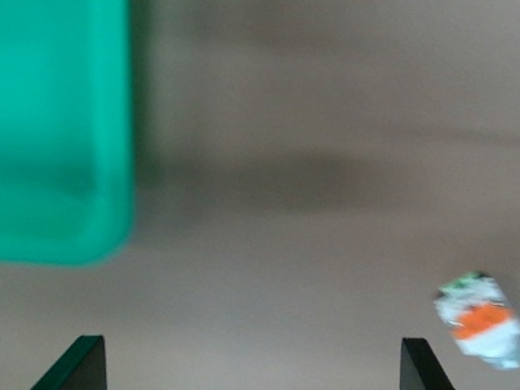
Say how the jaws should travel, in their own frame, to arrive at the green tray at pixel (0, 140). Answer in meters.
left: 0.146 m / up: 0.063 m / forward: 0.113 m

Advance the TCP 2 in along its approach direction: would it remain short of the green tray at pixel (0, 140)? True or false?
true

